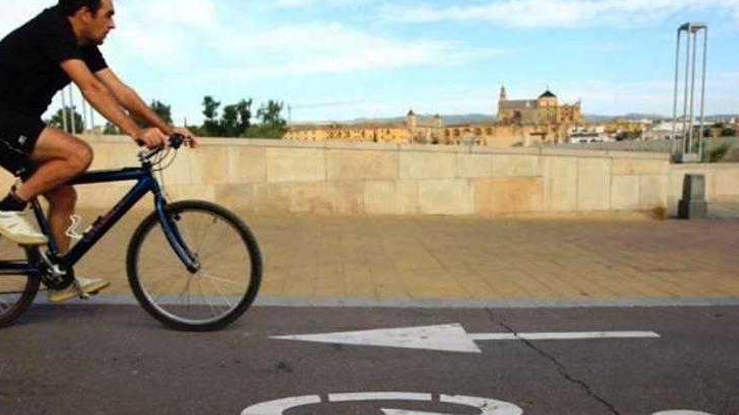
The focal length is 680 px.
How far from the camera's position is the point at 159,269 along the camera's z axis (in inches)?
170

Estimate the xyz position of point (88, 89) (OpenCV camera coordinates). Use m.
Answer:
(-1.53, -0.64, 3.71)

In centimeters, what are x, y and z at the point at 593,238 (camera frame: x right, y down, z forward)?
(291, 41, 890)

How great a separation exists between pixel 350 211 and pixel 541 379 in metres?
7.72

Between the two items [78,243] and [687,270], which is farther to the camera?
[687,270]

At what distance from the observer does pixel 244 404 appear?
10.2ft

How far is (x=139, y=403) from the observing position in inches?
122

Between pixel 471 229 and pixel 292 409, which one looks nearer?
pixel 292 409

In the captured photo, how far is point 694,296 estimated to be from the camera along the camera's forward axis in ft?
17.9

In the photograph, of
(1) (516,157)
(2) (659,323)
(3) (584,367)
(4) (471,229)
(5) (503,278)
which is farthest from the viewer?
(1) (516,157)

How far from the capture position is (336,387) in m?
3.32

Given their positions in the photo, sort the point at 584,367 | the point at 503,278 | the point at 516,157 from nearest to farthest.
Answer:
1. the point at 584,367
2. the point at 503,278
3. the point at 516,157

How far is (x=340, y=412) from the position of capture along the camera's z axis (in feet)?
9.94

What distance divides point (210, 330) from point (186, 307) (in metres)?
0.33

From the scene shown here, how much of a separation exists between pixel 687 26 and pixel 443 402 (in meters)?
19.3

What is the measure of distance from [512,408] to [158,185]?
2.44 meters

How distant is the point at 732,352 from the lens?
4.00 m

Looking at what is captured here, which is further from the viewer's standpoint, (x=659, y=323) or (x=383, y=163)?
(x=383, y=163)

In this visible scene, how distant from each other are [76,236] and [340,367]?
187 cm

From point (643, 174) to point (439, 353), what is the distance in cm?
895

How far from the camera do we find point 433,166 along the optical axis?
36.7ft

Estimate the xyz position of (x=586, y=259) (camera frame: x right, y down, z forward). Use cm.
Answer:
(231, 55, 730)

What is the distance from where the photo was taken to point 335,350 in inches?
155
